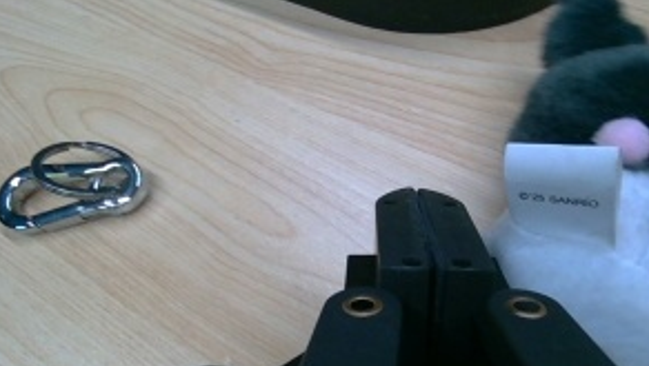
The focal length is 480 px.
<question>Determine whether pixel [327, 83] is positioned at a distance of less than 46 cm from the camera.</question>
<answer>yes</answer>
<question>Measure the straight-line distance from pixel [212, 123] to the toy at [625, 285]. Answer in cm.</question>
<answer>approx. 14.5 cm</answer>
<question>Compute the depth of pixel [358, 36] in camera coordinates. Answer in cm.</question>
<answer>approx. 20.0 cm</answer>
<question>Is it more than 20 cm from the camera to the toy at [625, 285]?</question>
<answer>no</answer>
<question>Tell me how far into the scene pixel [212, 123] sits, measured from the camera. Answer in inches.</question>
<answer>approx. 7.2 in</answer>
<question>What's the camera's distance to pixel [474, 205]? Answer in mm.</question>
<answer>approx. 145 mm</answer>
